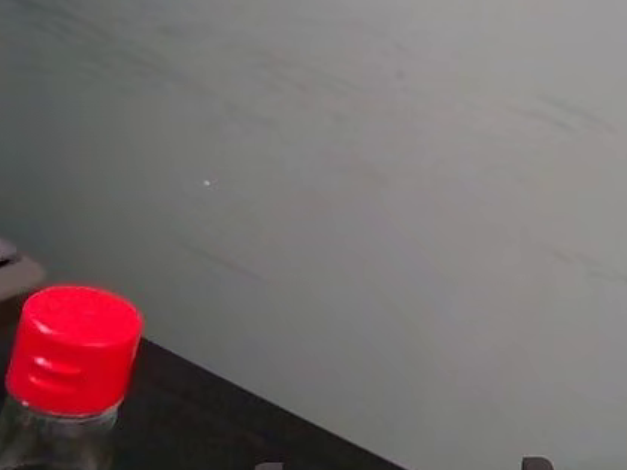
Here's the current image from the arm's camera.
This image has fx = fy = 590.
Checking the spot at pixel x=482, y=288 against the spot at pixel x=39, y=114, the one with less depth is the spot at pixel x=482, y=288.
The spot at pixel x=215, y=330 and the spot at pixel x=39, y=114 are 362 millimetres apart.
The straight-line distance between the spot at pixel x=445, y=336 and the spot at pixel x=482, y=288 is 76 millimetres.
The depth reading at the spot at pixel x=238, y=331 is 782 millimetres.
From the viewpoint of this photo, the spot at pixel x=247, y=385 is 799 millimetres away.
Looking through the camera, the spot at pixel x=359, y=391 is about 747 millimetres away.
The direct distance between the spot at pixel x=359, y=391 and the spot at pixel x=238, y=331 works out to 177 millimetres.
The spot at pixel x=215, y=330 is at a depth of 792 millimetres.
